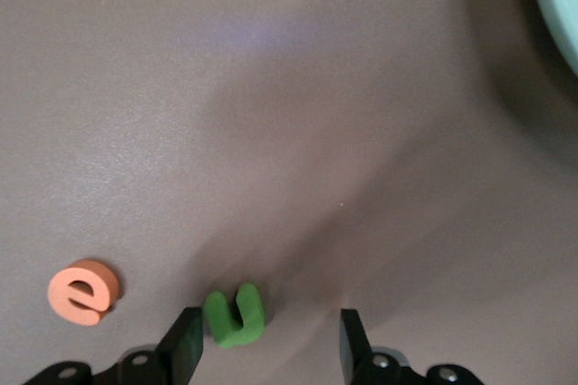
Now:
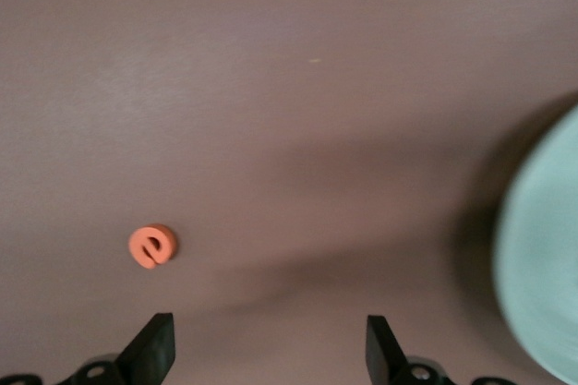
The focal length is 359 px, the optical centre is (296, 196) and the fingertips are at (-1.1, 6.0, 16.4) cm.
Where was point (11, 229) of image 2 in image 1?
out of view
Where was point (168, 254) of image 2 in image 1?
[110, 295]
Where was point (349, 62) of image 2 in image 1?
out of view
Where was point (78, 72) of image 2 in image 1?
out of view
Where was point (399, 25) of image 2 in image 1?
out of view
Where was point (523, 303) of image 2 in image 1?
out of view
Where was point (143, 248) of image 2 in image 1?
[71, 300]
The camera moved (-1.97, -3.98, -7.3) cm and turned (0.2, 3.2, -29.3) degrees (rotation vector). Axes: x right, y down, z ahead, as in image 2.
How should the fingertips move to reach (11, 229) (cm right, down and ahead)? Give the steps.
Same point in image 1: out of view, so can't triangulate
Depth ≈ 22.4 cm
Right of the camera ≈ -18.1 cm
Down from the camera ≈ 2.1 cm
From the fingertips = (right, down, depth) - fingertips = (-18.1, 2.1, 22.4) - (-1.1, 6.0, 16.4) = (-17.0, -3.9, 6.0) cm
If I closed now, would that point be between the fingertips? no
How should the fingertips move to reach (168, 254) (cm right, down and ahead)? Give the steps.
Same point in image 1: (110, 295)
Lens distortion: small
Without the rotation = (110, 295) rotated by (-0.2, -3.2, 29.3) degrees = (58, 187)
Parallax in x = 58 - 168 = -110 px
Pixels from centre = 58 - 296 = -238 px
Depth = (focal length × move right - pixels from centre × move ahead) / parallax = (359 × (-1.97) - (-238) × (-7.3)) / (-110) = (-707.23 - 1737.4) / (-110) = -2444.63 / (-110) = 22.2 cm
Right of the camera = (x - centre x) × depth / focal length = (168 - 296) × 22.2 / 359 = -7.9 cm
Down from the camera = (y - centre y) × depth / focal length = (254 - 196) × 22.2 / 359 = 3.6 cm
From the fingertips = (right, down, depth) - fingertips = (-7.9, 3.6, 22.2) - (-1.1, 6.0, 16.4) = (-6.8, -2.4, 5.8) cm
If I closed now, would that point be between the fingertips? no
